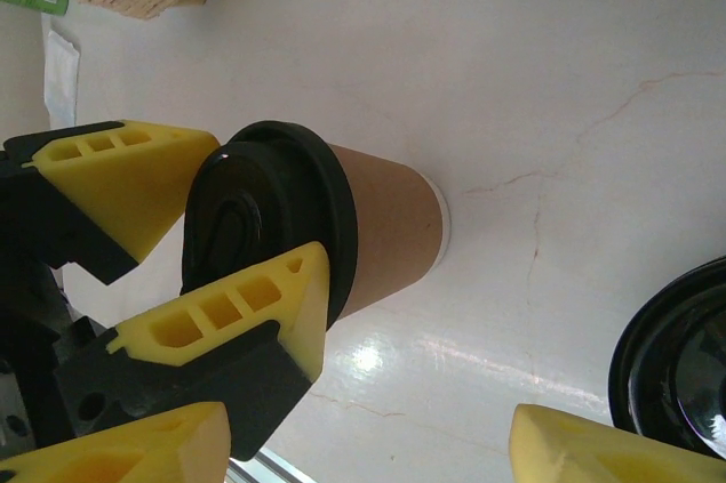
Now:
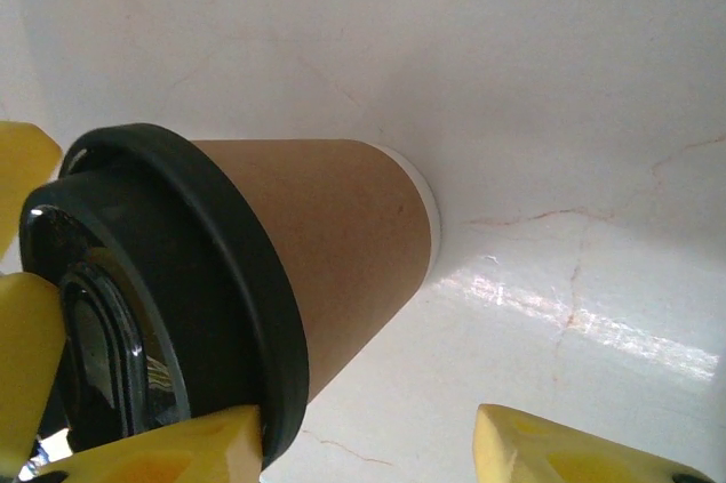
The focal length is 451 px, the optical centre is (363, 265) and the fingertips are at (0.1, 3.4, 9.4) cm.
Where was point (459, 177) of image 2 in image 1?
[458, 163]
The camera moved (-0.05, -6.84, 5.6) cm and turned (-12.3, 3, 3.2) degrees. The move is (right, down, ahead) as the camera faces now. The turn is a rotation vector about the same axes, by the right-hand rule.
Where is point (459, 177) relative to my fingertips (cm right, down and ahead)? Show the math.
In image 1: (458, 163)
Lens distortion: small
Without the rotation = (458, 163) rotated by (12.3, -3, -3.2) degrees = (431, 51)
Shift in y = 51 - 177 = -126 px
Pixels from centre = 51 - 265 = -214 px
Depth = (focal length * move down - pixels from centre * move ahead) / shift = (451 * (-6.84) - (-214) * 5.6) / (-126) = (-3084.84 - (-1198.4)) / (-126) = -1886.44 / (-126) = 15.0 cm
Right of the camera = (x - centre x) * depth / focal length = (459 - 363) * 15.0 / 451 = 3.2 cm
Down from the camera = (y - centre y) * depth / focal length = (177 - 265) * 15.0 / 451 = -2.9 cm
Offset = (right, down, depth) - fingertips = (3.2, -2.9, 15.0) - (0.1, 3.4, 9.4) = (3.1, -6.3, 5.6) cm
Between the fingers? no
